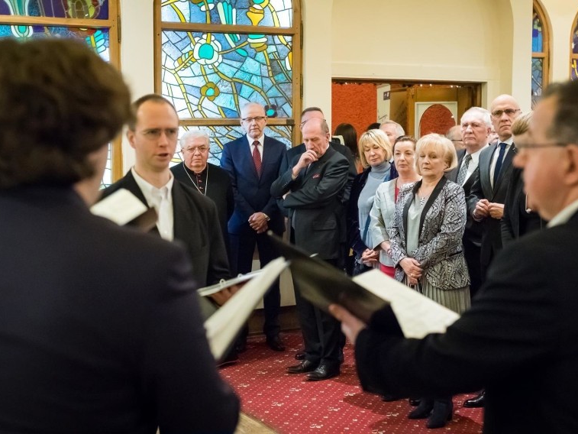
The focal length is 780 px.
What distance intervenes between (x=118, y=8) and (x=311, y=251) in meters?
2.48

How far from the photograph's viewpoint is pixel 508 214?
4.15m

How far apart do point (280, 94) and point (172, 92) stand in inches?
35.0

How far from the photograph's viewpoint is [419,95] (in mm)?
8070

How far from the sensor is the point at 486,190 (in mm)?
4600

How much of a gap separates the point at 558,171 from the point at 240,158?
4.49 metres

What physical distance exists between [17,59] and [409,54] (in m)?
6.45

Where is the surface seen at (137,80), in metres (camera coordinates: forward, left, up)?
(5.96, 1.15, 1.04)

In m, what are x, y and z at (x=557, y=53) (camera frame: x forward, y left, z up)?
(7.56, -2.58, 1.57)

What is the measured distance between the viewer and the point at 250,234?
5788 millimetres

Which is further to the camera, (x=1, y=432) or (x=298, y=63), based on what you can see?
(x=298, y=63)

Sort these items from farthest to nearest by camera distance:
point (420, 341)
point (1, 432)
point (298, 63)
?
point (298, 63)
point (420, 341)
point (1, 432)

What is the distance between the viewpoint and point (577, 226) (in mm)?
1393

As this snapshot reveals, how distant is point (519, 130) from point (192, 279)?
10.3 feet

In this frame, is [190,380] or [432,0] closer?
[190,380]

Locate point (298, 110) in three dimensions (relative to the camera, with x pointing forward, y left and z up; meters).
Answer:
(6.47, -0.08, 0.88)

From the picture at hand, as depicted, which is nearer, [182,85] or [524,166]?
[524,166]

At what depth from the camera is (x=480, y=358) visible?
1371 mm

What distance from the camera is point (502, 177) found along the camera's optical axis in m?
4.44

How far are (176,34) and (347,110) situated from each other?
3.53 metres

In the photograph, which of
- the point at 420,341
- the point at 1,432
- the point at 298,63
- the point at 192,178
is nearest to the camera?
the point at 1,432

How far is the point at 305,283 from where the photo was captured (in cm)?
164

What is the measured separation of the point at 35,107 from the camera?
108 cm
